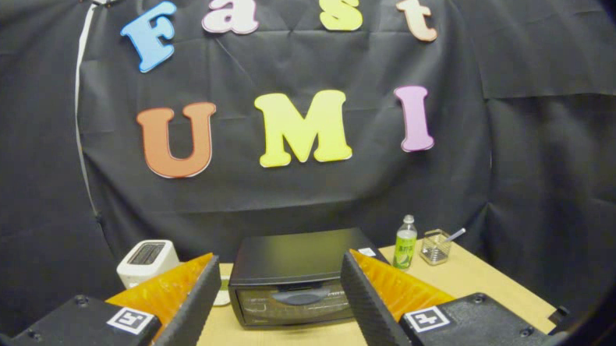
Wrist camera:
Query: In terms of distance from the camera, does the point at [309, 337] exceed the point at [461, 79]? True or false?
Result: False.
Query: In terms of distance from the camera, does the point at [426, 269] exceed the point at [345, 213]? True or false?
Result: False.
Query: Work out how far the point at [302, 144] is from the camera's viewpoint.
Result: Around 970 mm.
